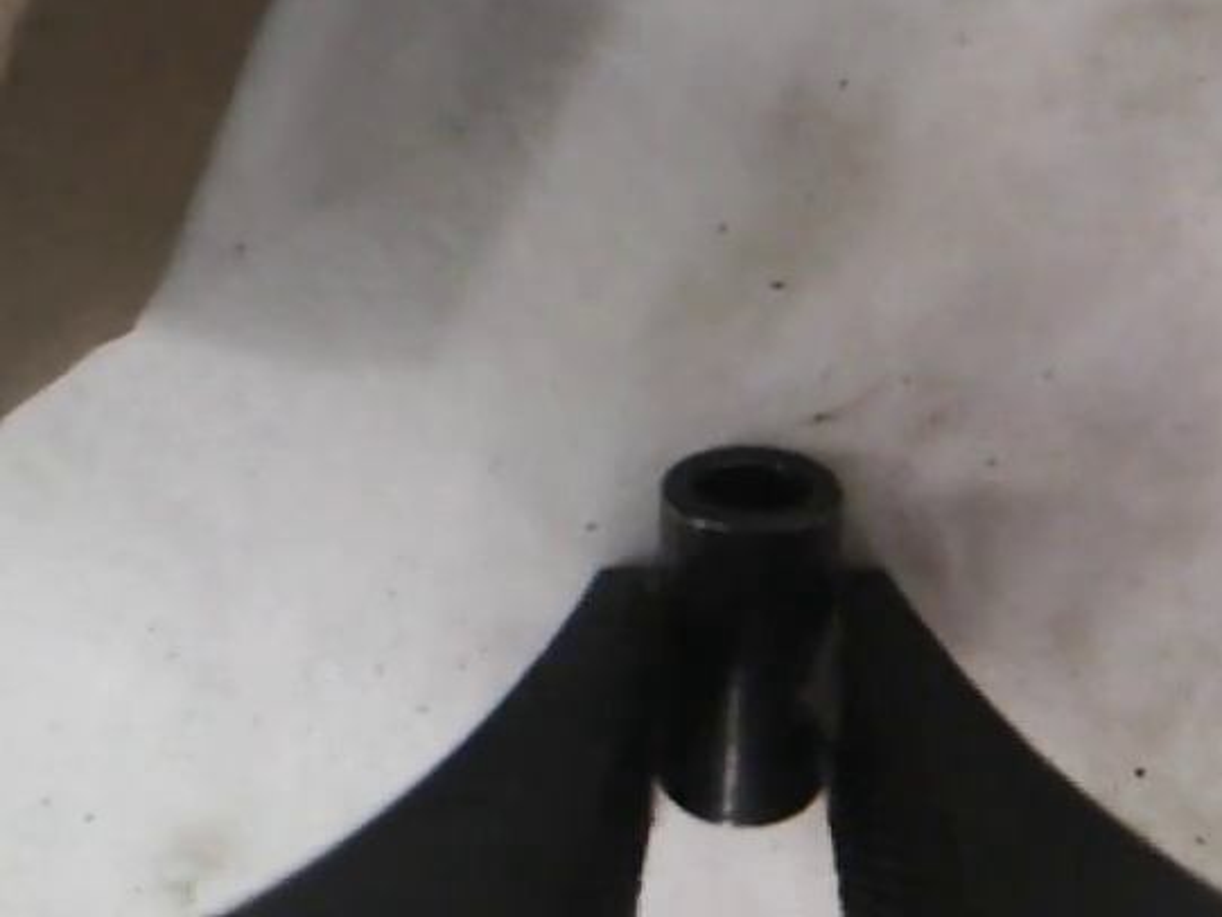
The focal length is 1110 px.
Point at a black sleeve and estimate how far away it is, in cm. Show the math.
Location: (751, 629)
Edge pixels: (748, 825), (751, 446)
Size in the image = sqrt((751 - 748)^2 + (825 - 446)^2) = 379 px
Actual size ≈ 3.7 cm
Depth = focal length * actual size / size in the image = 1110 * 3.7 / 379 = 10.8 cm
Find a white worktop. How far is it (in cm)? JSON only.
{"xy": [1085, 172], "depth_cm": 10.3}
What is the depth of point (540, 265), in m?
0.109
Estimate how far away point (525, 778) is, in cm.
7.5
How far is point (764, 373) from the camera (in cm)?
11.1
